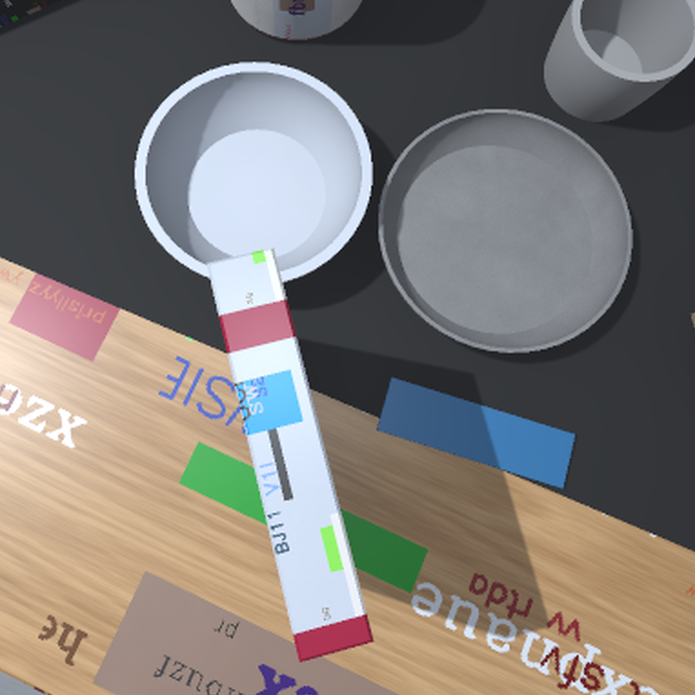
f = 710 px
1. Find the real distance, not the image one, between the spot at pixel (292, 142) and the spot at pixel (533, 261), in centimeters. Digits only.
13.1
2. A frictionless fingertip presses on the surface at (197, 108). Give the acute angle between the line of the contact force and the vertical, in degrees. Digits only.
68
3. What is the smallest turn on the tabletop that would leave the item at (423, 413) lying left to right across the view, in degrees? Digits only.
17
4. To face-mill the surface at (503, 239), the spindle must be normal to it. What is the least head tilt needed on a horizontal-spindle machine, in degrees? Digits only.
90
